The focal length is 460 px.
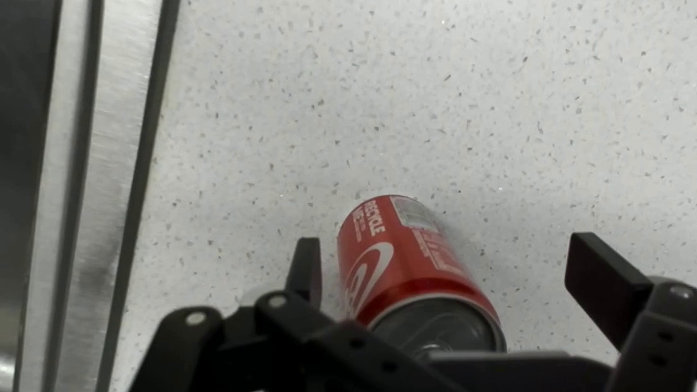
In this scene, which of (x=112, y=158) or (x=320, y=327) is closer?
(x=320, y=327)

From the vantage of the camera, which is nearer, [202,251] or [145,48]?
[145,48]

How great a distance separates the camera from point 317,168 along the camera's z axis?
240 mm

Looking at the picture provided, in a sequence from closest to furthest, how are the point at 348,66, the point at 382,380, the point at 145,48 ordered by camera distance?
the point at 382,380, the point at 145,48, the point at 348,66

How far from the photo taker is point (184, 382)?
89 millimetres

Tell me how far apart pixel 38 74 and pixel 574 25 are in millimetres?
343

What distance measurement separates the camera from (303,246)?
0.486 feet

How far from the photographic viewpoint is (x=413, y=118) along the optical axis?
23.6 centimetres

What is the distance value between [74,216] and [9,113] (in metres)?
0.173

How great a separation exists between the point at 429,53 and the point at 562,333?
0.192 meters

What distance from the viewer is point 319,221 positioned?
0.817 ft

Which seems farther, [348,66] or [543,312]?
[543,312]

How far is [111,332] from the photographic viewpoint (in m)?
0.247

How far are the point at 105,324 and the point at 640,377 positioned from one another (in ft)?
0.799

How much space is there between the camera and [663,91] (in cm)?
24.3

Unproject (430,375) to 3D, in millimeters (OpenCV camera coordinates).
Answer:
(15, 32, 82)

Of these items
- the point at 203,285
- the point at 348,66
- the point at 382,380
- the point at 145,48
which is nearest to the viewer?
the point at 382,380

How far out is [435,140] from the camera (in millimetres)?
241

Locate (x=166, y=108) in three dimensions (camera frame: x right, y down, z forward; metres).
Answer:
(-0.086, -0.042, 0.222)

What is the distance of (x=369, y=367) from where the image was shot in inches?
3.38

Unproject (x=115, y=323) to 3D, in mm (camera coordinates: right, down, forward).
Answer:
(-124, 68, 247)

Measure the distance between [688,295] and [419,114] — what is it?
14.7cm

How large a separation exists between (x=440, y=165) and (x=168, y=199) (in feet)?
0.464
